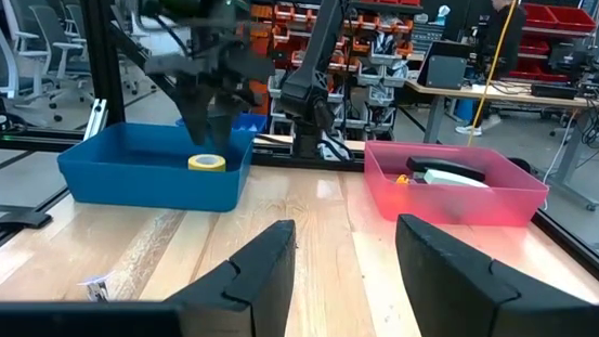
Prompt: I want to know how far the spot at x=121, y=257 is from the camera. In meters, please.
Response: Estimated at 0.412m.

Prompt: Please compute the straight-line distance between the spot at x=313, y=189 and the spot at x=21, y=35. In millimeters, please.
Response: Roughly 4165mm.

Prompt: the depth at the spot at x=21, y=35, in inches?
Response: Depth: 136.3in.

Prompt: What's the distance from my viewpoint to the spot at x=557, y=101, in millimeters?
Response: Depth: 2119mm.

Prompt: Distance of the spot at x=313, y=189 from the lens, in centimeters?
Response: I'd say 60.6cm.

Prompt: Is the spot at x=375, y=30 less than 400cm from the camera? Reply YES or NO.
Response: YES

